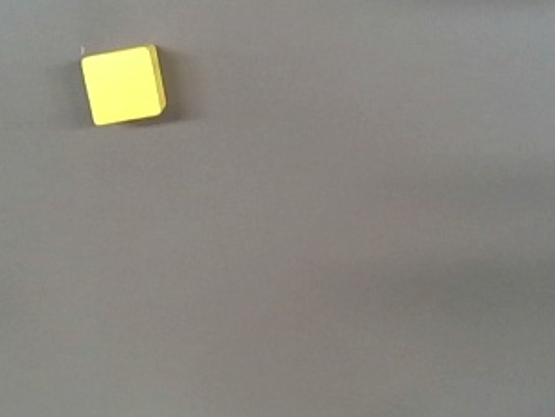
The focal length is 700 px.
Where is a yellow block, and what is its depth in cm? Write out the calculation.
Location: (121, 80)
Edge pixels: (88, 92), (160, 79)
Apparent size = √((160 − 88)² + (92 − 79)²) = 73 px
Actual size ≈ 5.2 cm
Depth = focal length × actual size / apparent size = 700 × 5.2 / 73 = 49.9 cm
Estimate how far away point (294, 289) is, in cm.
58.0
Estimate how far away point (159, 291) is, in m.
0.581
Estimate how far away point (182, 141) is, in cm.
55.1
